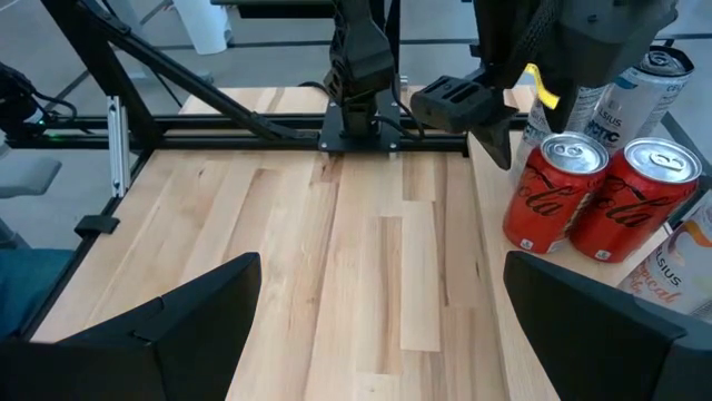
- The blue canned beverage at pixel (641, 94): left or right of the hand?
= right
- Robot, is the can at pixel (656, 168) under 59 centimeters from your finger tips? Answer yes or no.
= yes
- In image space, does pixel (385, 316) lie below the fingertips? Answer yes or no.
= yes
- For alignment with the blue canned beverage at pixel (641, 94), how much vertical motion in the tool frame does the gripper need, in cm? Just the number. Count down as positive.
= -3.3
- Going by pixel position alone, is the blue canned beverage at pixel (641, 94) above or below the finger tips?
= above
